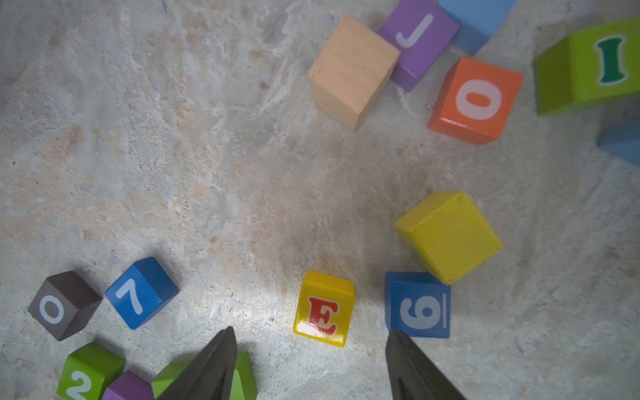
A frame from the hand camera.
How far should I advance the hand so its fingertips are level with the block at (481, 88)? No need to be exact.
About 6 cm
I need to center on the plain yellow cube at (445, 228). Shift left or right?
Right
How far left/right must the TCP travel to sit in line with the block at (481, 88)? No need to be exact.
Right 8 cm
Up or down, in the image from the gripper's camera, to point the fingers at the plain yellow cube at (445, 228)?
Up
